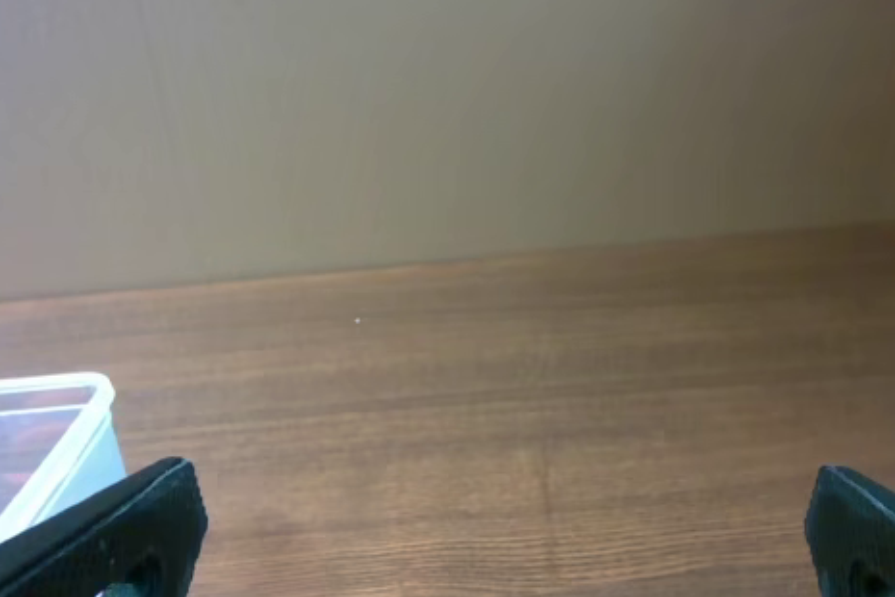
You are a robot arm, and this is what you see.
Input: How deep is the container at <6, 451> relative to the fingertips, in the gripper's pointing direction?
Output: 16 centimetres
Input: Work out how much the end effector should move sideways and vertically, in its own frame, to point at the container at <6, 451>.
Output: 25 centimetres to the left; 14 centimetres down
